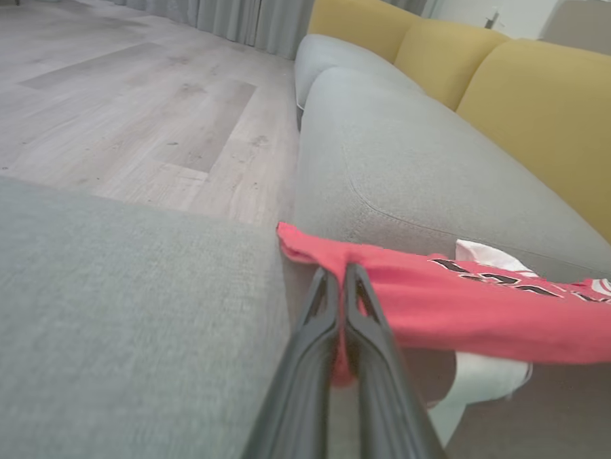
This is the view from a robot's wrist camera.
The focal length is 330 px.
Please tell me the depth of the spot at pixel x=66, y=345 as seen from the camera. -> 14.3 centimetres
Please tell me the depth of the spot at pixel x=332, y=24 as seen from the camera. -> 233.6 centimetres
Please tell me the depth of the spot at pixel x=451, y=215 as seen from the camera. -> 44.4 centimetres
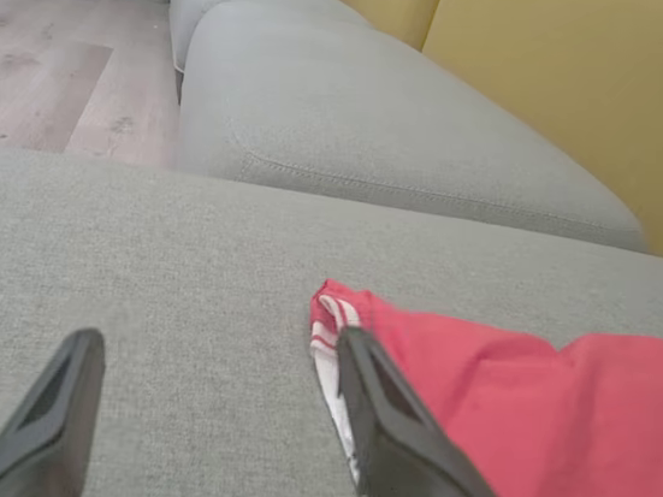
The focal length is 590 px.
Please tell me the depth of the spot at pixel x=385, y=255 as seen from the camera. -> 38.7 centimetres
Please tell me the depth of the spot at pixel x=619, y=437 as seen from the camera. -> 24.4 centimetres
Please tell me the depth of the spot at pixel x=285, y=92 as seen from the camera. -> 78.6 centimetres
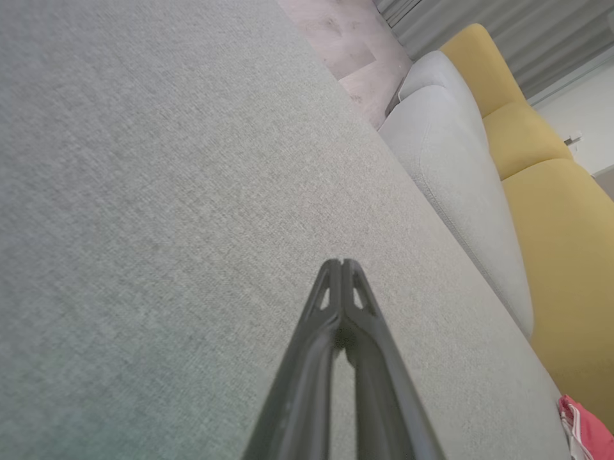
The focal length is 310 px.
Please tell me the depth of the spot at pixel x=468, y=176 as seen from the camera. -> 73.1 centimetres
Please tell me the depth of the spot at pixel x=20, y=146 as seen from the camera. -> 12.1 centimetres
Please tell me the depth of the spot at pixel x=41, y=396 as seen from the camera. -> 9.8 centimetres
